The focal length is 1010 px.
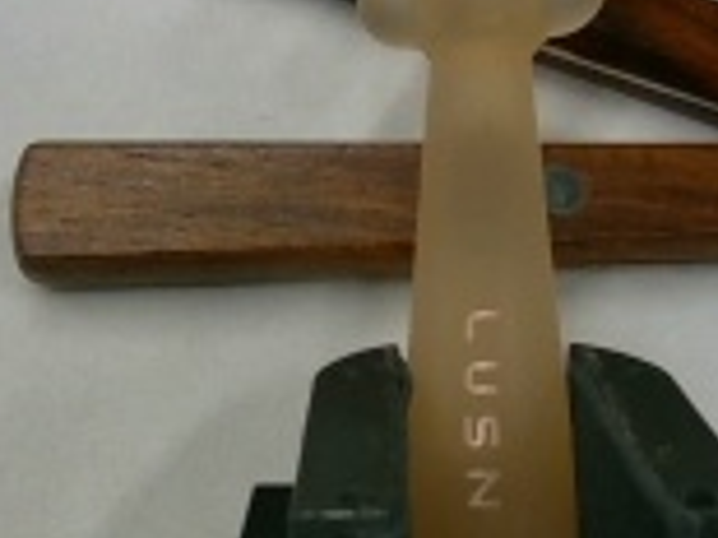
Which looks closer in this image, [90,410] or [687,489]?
[687,489]

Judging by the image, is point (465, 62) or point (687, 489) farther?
point (465, 62)

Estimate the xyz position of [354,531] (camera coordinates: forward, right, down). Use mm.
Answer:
(65, 0, 17)

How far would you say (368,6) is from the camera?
0.337ft

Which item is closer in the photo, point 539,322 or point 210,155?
point 539,322

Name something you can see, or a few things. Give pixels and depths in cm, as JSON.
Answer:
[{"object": "translucent peach spoon", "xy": [488, 299], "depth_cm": 8.6}, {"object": "knife", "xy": [627, 211], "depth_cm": 11.5}]

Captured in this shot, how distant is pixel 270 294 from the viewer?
12.1 centimetres

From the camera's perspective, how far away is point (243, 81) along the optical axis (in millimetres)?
134

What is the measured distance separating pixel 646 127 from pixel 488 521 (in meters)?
0.07

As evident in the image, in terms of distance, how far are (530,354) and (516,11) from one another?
3.5 centimetres

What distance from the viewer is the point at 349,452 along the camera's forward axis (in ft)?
0.24

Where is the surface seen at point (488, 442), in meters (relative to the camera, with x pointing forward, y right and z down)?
(0.081, 0.011, 0.014)

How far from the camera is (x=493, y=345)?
0.08 meters

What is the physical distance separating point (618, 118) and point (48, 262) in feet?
0.24

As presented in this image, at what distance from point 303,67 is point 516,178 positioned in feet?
0.17

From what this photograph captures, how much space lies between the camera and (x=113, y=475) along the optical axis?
0.366 feet

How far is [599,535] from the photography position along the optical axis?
0.08 meters

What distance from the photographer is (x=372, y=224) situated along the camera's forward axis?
0.376 feet
